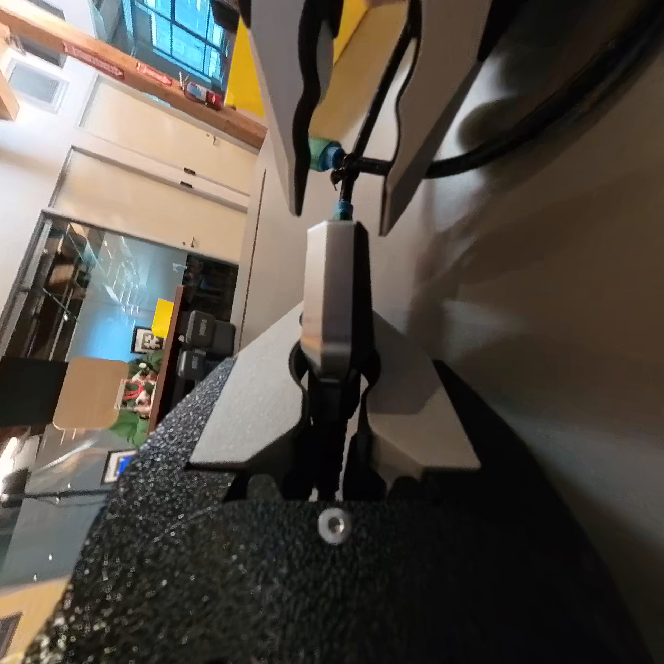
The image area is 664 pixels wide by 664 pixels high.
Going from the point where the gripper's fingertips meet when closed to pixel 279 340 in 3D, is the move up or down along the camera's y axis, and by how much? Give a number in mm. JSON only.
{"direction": "down", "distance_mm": 18}

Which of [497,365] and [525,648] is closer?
[525,648]

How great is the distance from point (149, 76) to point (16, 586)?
5.001 m

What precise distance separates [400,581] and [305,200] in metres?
0.345

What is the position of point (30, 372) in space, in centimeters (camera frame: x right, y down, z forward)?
(-130.3, 17.4, 120.6)

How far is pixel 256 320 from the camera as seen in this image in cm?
43.7

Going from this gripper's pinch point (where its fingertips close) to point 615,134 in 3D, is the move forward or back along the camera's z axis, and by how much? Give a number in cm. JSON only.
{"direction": "back", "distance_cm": 7.1}

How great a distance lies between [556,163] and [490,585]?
0.391ft

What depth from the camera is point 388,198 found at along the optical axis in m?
0.118

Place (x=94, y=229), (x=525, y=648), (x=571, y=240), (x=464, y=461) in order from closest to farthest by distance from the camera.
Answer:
1. (x=525, y=648)
2. (x=464, y=461)
3. (x=571, y=240)
4. (x=94, y=229)

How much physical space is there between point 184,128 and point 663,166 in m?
5.649

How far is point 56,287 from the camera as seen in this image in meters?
3.154

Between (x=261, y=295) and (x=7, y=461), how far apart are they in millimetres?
1578

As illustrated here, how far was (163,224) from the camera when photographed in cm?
382.1

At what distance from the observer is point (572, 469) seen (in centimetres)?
7.6

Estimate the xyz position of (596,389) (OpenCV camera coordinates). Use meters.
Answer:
(0.071, 0.015, 0.075)

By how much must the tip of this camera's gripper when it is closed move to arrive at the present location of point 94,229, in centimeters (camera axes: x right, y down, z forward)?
(-293.0, -125.0, 328.5)

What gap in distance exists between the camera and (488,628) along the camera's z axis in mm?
39

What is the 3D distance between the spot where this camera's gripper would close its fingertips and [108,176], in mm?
4933

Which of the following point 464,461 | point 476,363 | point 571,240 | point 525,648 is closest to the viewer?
point 525,648

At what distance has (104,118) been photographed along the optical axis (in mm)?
3699

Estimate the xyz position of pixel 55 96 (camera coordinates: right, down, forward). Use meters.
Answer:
(-3.416, -2.915, 3.446)

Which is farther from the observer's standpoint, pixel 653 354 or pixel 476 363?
pixel 476 363

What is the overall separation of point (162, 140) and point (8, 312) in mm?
2944

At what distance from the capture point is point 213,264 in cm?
409.9

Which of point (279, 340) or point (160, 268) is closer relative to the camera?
point (279, 340)

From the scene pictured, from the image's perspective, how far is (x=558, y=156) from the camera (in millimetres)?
93
